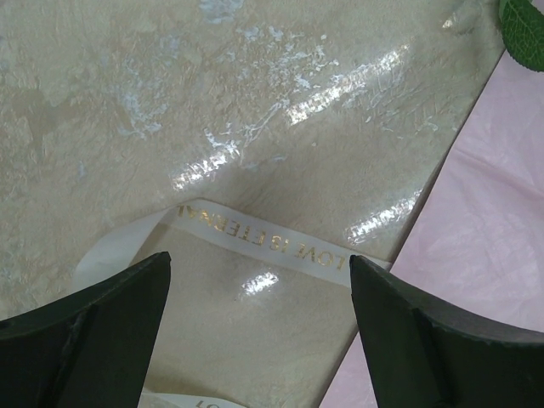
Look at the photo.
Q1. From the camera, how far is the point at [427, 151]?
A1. 0.203 m

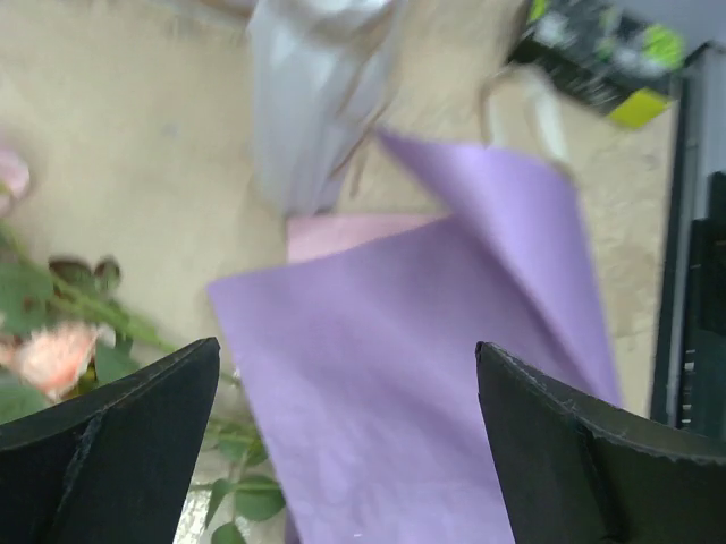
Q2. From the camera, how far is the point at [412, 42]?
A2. 0.478 m

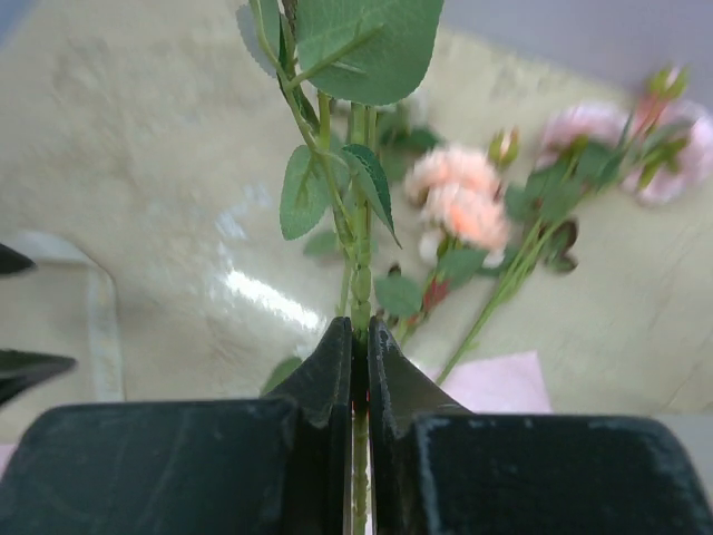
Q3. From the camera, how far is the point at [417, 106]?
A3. 0.384 m

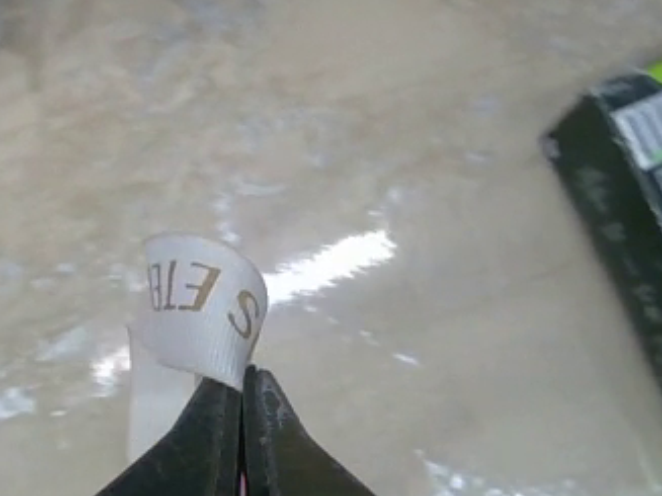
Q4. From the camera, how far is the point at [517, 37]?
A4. 0.364 m

